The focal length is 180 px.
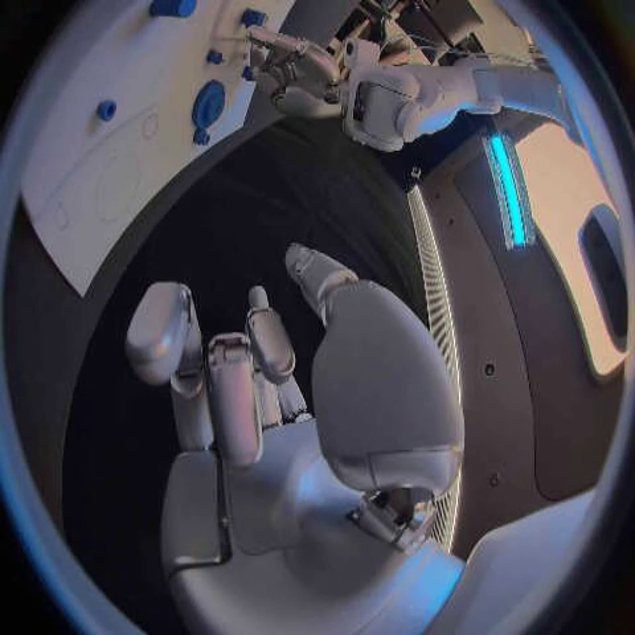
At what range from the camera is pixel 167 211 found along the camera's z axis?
0.729ft
